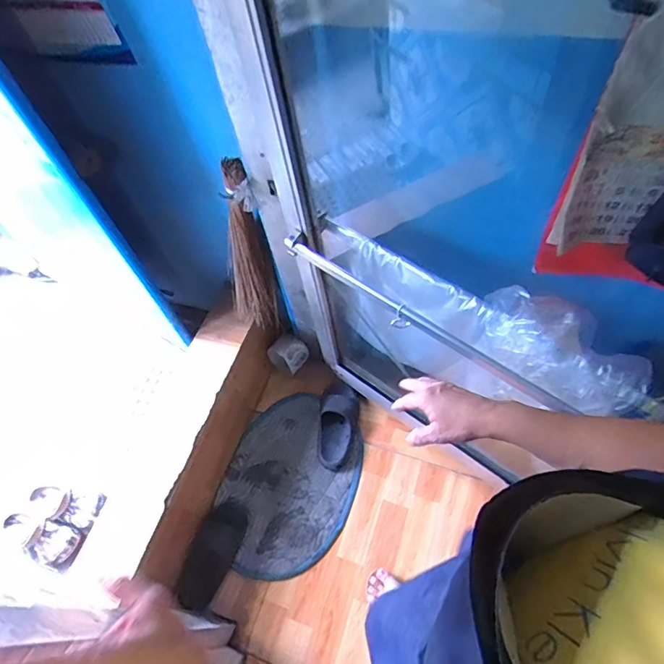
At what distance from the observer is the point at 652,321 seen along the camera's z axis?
1.05 m

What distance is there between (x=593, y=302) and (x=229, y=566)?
118.0 cm

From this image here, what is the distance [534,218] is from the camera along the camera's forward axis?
3.981 feet

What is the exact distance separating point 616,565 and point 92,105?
1.25 meters

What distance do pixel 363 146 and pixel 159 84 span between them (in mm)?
1472

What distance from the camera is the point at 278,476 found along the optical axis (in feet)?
4.71

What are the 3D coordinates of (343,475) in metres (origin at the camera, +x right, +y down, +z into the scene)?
(0.036, 0.439, 1.410)

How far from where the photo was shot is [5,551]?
133.8 centimetres

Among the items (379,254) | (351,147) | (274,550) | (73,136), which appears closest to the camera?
(379,254)

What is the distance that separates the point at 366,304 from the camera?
1.06m

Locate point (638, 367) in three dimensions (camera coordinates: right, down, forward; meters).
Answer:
(0.529, 0.062, 0.797)

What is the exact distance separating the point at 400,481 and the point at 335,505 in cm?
21.1

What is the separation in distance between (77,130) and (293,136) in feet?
2.30

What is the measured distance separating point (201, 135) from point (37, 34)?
36.8 cm

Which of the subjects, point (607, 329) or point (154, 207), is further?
point (154, 207)

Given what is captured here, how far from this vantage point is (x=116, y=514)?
1.31 meters

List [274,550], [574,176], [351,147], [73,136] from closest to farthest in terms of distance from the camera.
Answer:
[574,176] → [73,136] → [274,550] → [351,147]

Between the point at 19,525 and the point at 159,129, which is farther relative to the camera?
the point at 19,525

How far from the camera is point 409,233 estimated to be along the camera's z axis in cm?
134.8

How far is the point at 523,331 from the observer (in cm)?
76.2

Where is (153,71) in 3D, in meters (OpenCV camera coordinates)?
(-0.350, -0.512, 0.907)

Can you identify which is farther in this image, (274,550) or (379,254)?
(274,550)

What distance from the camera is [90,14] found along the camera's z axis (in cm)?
85.1
